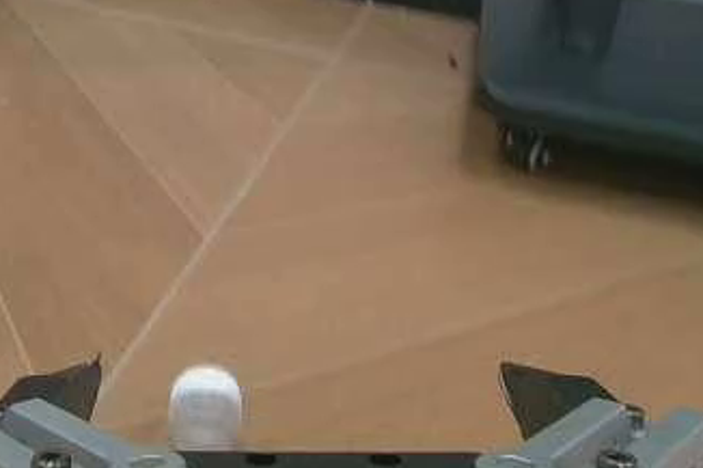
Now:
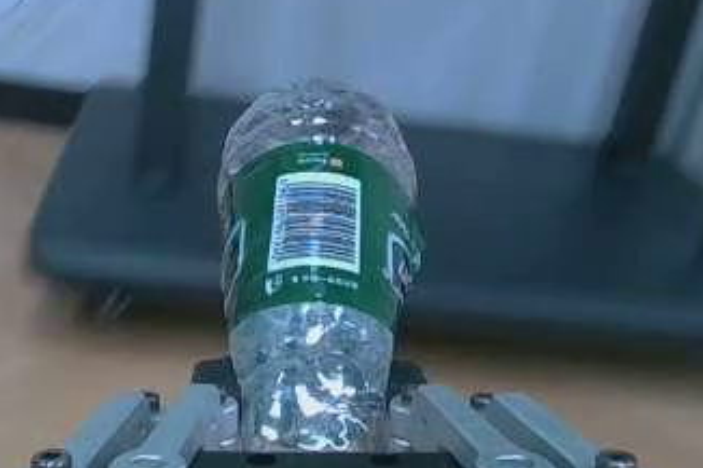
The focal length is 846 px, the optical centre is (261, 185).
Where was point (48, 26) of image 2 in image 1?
out of view
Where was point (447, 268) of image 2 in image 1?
out of view
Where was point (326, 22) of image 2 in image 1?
out of view
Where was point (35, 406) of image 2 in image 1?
[478, 229]
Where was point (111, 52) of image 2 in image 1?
out of view
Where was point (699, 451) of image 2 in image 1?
out of view
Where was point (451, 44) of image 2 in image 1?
out of view
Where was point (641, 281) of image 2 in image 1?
out of view
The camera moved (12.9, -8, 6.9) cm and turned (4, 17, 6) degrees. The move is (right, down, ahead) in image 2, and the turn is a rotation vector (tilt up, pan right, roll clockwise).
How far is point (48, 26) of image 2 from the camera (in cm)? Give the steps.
Same point in image 1: out of view, so can't triangulate
Depth: about 100.2 cm
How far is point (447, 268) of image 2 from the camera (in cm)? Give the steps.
Same point in image 1: out of view, so can't triangulate
Depth: about 65.7 cm
